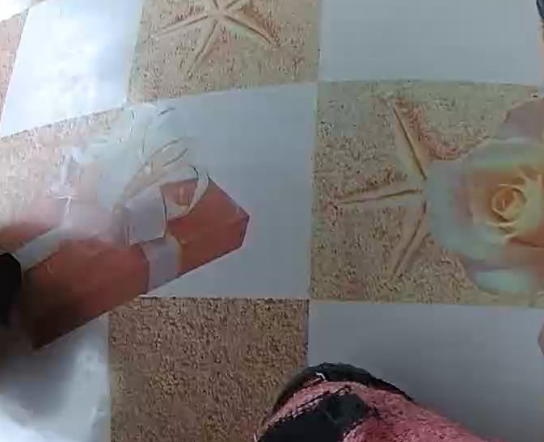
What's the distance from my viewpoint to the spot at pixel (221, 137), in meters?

The spot at pixel (221, 137) sits about 0.150 meters away.

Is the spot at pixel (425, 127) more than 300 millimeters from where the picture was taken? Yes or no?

no

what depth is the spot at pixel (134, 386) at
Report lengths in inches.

Maybe 5.8 inches.

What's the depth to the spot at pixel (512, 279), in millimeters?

Around 118 millimeters.

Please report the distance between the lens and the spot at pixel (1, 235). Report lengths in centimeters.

17.5 centimeters from the camera.

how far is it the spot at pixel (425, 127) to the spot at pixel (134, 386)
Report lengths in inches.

Roughly 4.5 inches in a straight line.

